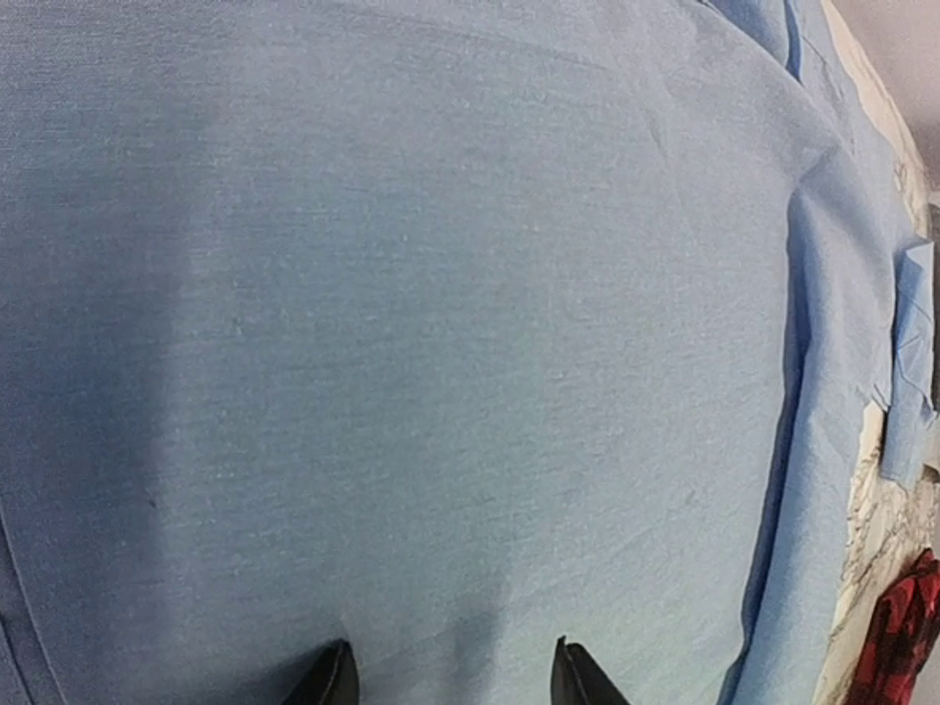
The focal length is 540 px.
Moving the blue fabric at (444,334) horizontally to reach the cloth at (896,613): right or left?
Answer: Right.
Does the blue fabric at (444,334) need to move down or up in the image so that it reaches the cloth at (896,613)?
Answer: Down.
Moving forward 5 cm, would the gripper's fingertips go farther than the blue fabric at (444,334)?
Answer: Yes.
